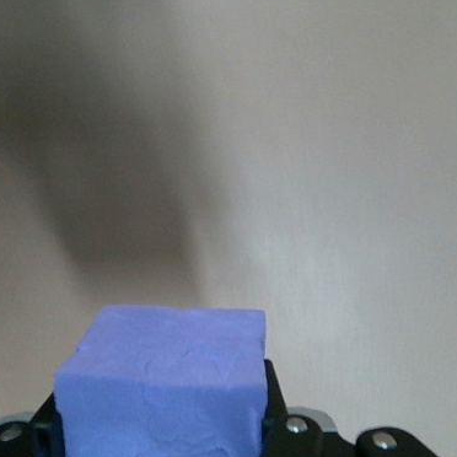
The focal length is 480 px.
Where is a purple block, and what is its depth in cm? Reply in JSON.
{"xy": [160, 388], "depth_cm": 12.4}
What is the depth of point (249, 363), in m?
0.137
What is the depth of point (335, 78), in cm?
27.1
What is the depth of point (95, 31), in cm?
27.2
